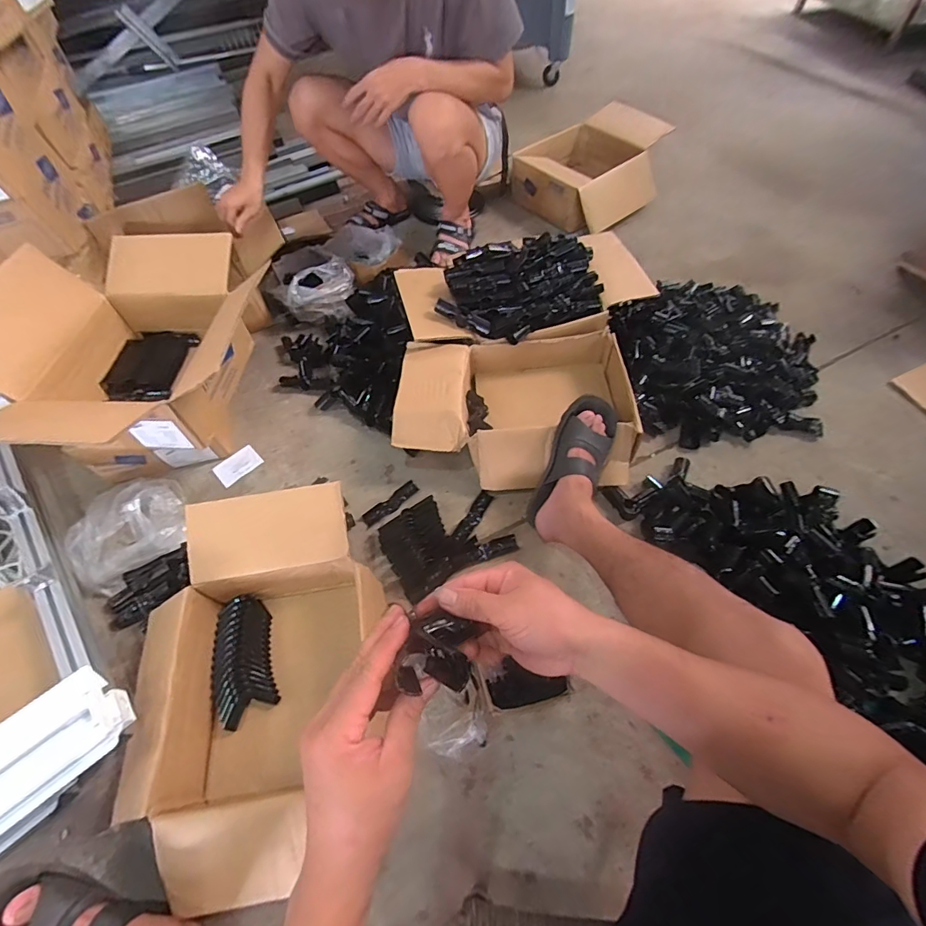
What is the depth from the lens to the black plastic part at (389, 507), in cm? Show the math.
Opposite edges: (364, 524), (417, 485)
Real size across the line of sight ≈ 13.4 cm
Size in the image = √((417 - 364)² + (524 - 485)²) = 66 px
Focal length ≈ 450 px
Distance = focal length × real size / size in the image = 450 × 13.4 / 66 = 91.4 cm
